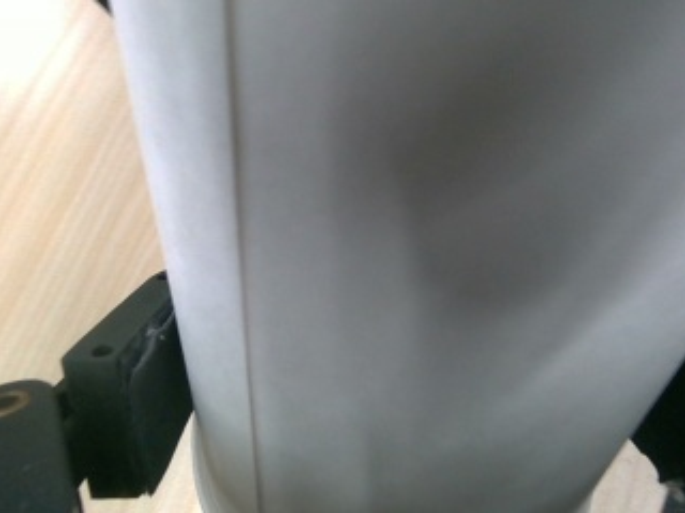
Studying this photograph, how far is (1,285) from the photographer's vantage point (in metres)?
0.24

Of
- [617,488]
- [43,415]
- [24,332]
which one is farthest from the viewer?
[24,332]

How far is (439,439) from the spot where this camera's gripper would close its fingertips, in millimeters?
55

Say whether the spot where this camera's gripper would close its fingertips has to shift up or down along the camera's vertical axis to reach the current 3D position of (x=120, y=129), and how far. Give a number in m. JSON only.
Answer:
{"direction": "up", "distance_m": 0.077}

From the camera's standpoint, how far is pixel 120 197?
0.806 feet

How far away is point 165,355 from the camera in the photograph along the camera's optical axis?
0.07m

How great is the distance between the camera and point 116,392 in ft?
0.21

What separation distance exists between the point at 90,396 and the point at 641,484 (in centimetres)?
23.4

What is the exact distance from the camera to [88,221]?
245 millimetres

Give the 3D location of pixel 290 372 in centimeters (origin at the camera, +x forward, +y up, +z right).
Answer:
(5.7, -1.4, -0.6)

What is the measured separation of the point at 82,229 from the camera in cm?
24.4

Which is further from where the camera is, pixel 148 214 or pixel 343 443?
pixel 148 214

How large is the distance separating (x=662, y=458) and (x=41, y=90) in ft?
1.03

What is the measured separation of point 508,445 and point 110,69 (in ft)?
0.92

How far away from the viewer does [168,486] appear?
0.22 metres

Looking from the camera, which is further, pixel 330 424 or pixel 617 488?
pixel 617 488

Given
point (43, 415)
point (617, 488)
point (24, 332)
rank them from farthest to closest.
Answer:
1. point (24, 332)
2. point (617, 488)
3. point (43, 415)

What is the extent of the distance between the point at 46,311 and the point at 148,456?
0.21m

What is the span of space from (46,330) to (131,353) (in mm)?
209

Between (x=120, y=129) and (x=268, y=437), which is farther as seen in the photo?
(x=120, y=129)

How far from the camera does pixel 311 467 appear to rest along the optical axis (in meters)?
0.07

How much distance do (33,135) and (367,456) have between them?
0.907ft

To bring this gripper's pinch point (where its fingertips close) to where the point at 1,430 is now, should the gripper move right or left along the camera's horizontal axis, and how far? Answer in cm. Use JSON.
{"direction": "left", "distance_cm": 5.2}

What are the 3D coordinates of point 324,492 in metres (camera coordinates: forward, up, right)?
(0.069, -0.035, -0.003)

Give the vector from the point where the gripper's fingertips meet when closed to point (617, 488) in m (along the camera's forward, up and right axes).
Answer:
(0.092, -0.097, 0.113)

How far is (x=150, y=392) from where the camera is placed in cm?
7.1

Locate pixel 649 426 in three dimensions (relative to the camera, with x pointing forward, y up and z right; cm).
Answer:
(6.8, -2.5, 4.6)
